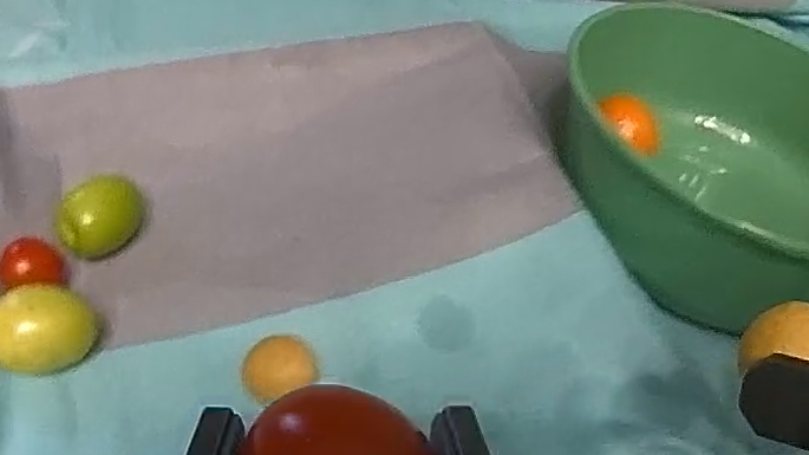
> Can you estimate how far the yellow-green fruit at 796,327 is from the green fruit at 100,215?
0.262 m.
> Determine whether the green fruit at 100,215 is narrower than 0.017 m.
No.
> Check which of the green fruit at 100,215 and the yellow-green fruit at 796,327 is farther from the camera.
The green fruit.
